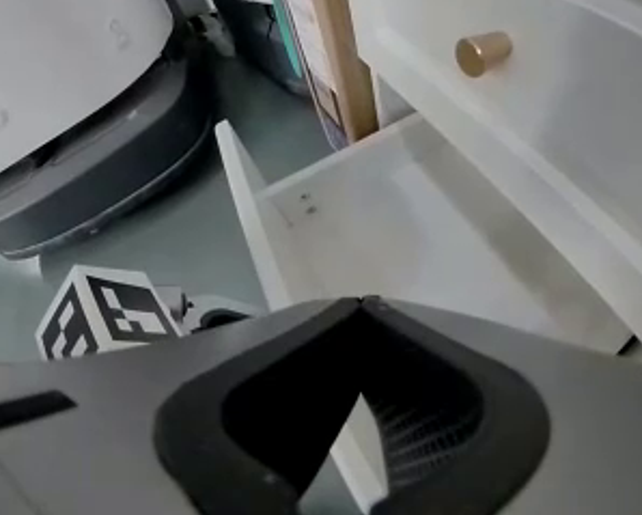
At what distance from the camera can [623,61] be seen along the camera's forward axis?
0.231ft

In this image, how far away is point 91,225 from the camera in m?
0.620

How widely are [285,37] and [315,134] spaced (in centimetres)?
23.7

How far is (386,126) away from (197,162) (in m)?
0.479

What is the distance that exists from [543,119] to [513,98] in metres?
0.021

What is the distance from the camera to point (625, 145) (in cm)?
9.2

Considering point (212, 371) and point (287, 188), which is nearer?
point (212, 371)

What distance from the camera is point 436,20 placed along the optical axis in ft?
0.493

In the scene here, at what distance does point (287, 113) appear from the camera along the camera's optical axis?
71.1 centimetres

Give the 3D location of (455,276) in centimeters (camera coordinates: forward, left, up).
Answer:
(37.6, -15.6, -2.8)

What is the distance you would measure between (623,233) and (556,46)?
94mm

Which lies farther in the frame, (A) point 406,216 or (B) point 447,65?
(A) point 406,216

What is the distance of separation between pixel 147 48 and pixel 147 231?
0.363 m

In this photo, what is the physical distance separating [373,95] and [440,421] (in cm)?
37.2

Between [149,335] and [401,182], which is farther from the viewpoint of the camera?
[401,182]

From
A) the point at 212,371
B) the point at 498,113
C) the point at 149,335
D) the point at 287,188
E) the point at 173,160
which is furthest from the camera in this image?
the point at 173,160

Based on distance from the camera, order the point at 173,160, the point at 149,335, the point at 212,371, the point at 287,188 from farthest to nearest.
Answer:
the point at 173,160 → the point at 287,188 → the point at 149,335 → the point at 212,371

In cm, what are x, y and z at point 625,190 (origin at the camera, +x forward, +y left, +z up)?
(10.5, -13.0, 1.9)

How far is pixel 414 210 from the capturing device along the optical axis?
1.339 feet

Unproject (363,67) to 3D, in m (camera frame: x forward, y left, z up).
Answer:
(0.325, -0.045, 0.213)

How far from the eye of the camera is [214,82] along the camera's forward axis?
0.835 meters

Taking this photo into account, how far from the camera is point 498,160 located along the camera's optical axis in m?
0.180

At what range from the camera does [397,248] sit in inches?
15.82
